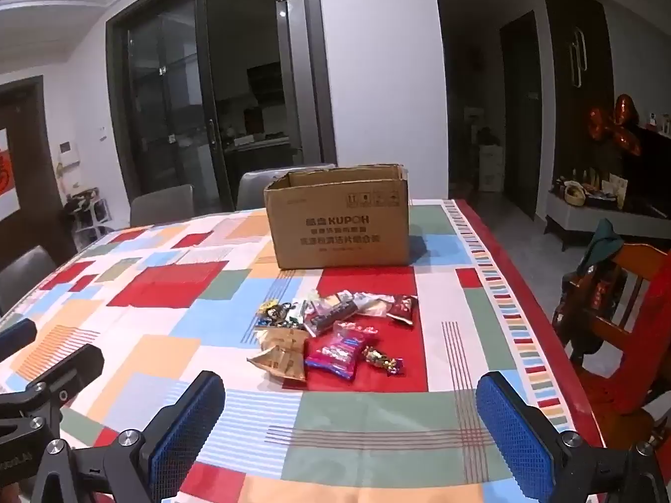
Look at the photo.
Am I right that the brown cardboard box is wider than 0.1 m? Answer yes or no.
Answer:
yes
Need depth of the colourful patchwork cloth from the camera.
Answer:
~0.222 m
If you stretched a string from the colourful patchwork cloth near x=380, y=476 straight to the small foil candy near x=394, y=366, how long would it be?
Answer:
~0.123 m
